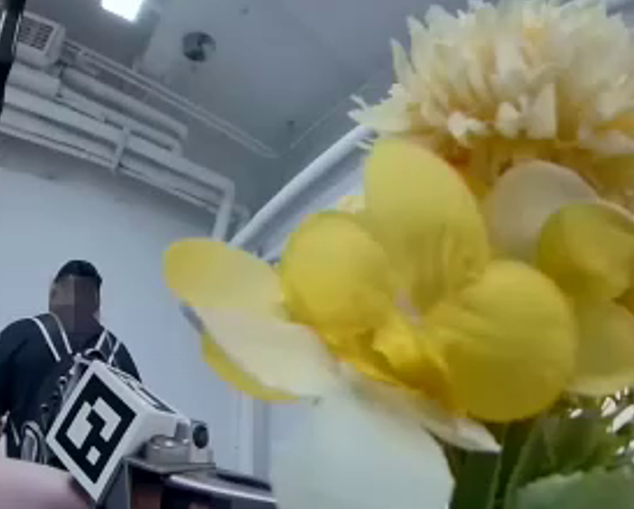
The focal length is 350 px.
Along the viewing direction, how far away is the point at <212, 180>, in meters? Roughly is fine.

2.71 meters

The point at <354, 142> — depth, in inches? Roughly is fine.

48 inches

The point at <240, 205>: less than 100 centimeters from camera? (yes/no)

No

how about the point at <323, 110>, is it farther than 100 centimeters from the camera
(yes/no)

Yes

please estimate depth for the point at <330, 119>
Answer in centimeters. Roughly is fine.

247 centimeters

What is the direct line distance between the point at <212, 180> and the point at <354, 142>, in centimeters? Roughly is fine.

170 centimeters

